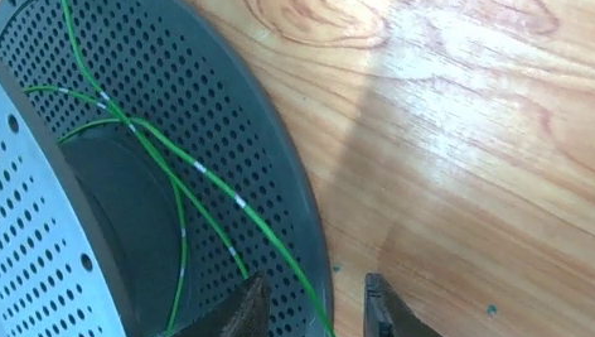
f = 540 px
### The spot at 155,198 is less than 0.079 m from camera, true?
no

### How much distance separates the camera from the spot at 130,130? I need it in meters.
0.189 m

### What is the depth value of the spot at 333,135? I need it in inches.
5.7 in

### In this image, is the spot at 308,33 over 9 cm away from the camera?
yes

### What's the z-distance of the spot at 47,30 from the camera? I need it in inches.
8.1 in

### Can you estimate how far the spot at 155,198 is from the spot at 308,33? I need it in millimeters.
81 mm

